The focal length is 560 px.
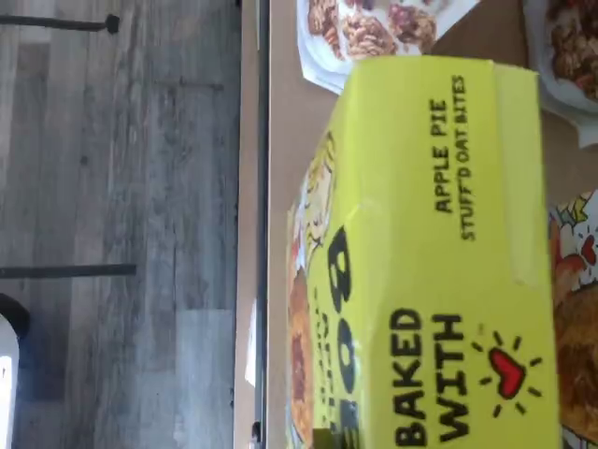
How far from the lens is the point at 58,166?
0.999 m

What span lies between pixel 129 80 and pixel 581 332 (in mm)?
988

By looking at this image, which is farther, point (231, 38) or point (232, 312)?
point (231, 38)

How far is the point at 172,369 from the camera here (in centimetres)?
94.9

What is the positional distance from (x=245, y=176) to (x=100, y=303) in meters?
0.325

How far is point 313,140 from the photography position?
29.7 centimetres

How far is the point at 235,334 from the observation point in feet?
3.208

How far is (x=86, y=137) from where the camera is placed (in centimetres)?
101.8

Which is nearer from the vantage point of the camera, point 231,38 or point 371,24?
point 371,24

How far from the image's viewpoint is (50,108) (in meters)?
1.022

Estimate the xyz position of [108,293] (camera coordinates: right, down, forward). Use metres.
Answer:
(-0.337, 0.099, 0.962)

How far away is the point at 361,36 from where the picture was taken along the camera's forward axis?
0.250 m

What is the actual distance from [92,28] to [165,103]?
0.659ft

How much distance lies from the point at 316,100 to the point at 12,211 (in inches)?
33.10

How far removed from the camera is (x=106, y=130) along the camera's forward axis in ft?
3.369

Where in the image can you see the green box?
[440, 263]

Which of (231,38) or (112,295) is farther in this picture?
(231,38)

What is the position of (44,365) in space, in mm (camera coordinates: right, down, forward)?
(-426, 211, 922)
